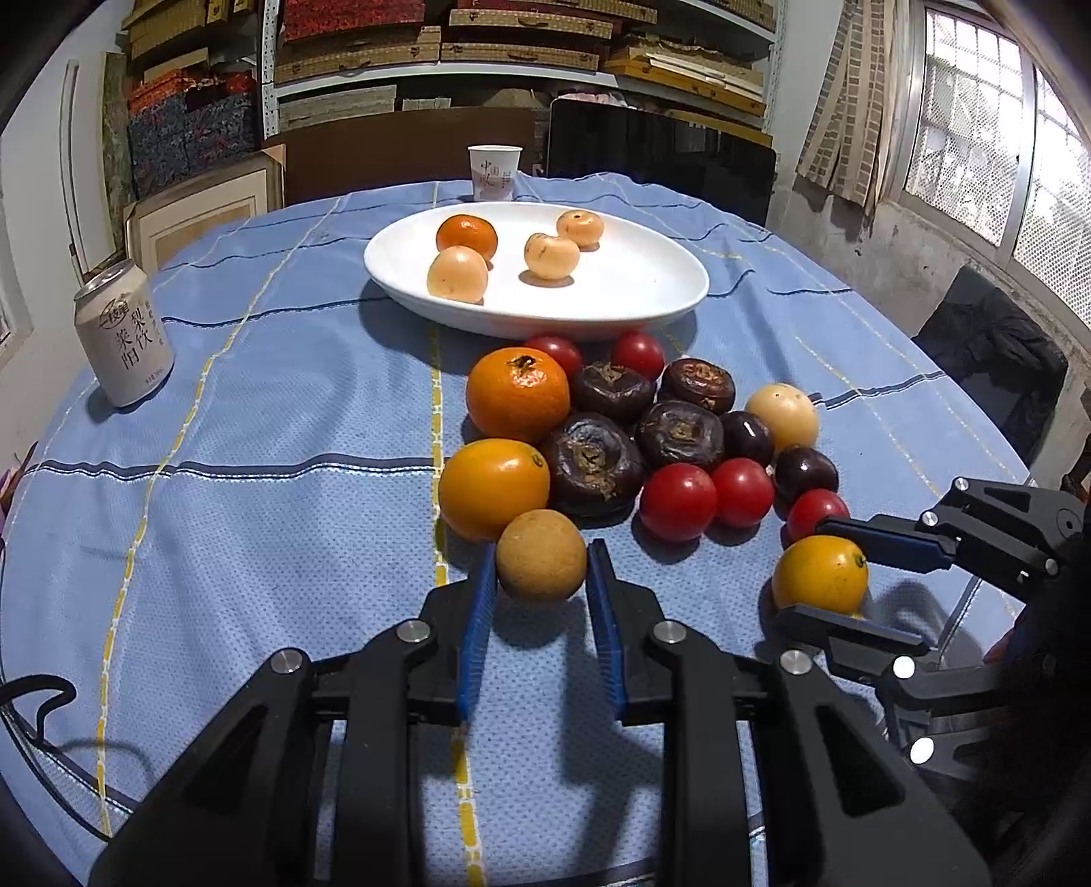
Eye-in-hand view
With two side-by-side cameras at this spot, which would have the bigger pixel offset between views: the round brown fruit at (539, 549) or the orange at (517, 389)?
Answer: The round brown fruit.
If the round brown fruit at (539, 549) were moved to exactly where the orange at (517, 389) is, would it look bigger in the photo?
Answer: No.
